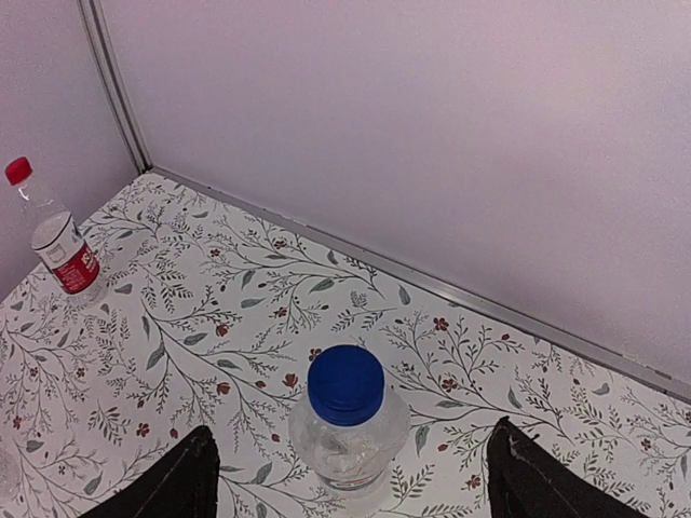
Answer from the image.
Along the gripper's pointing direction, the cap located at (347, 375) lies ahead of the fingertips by 0.040m.
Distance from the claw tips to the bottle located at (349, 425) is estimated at 0.045m.
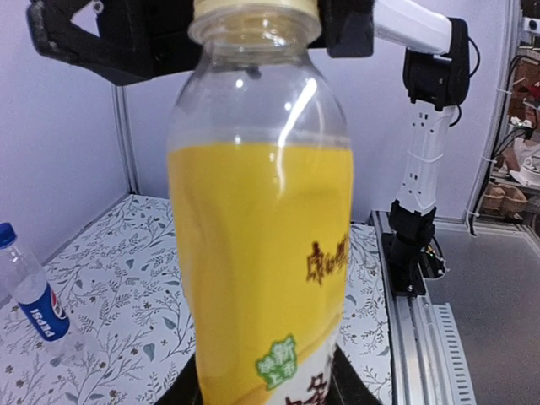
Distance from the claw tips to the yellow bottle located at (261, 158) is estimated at 0.076m.
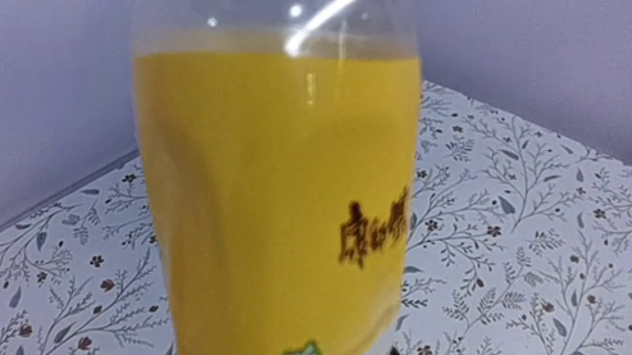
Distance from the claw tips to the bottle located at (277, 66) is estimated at 0.076m.
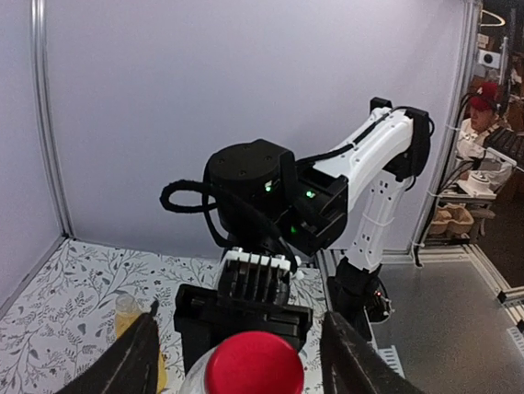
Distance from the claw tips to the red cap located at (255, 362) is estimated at 0.013m.
